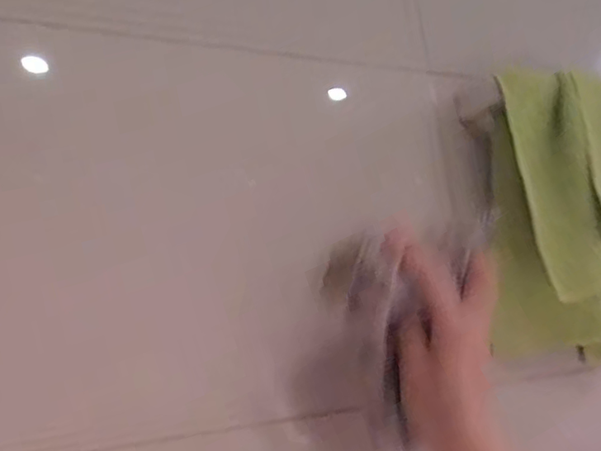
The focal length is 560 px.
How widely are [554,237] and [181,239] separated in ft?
1.132

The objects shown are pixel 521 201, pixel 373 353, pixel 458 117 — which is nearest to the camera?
pixel 373 353

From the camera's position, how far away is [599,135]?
0.486m

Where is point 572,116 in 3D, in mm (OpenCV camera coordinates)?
(239, -96, 490)

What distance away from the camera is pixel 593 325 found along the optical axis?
49.5 centimetres

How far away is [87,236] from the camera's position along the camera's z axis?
534mm

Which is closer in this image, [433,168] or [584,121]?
[584,121]

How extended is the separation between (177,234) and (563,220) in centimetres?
35.7

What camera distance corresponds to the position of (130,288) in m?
0.552

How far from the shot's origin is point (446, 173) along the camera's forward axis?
0.526 meters

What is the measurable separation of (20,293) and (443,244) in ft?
1.238

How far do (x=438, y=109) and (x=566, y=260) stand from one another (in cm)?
19.1

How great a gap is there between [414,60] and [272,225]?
0.721 feet

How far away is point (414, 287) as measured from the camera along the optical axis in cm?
34.3

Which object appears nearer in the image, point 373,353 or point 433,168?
point 373,353

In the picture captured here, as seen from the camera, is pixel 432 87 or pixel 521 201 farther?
pixel 432 87

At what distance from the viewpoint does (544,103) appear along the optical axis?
500 mm

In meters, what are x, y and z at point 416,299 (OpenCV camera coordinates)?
(0.072, 0.046, 0.343)

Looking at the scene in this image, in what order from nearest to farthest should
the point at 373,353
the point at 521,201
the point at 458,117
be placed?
the point at 373,353 → the point at 521,201 → the point at 458,117

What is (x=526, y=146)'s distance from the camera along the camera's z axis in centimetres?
46.9

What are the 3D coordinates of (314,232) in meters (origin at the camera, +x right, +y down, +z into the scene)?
(0.015, 0.007, 0.566)

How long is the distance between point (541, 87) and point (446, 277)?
0.254 meters

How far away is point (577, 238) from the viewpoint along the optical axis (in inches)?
17.47
